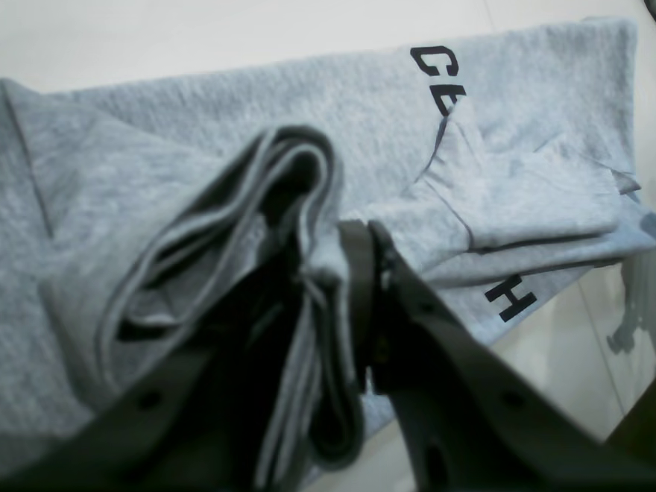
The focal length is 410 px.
The spot at <539, 289> and the spot at <46, 207>: which of them is farther from the lens?
A: the spot at <46, 207>
B: the spot at <539, 289>
B
Please identify which of the spot at <289, 13> and the spot at <29, 396> is nearest the camera.
A: the spot at <289, 13>
B: the spot at <29, 396>
B
Along the viewing direction, how far away is the spot at <352, 487>?
A: 26.8cm
B: 18.3cm
C: 8.5cm
D: 12.5cm
B
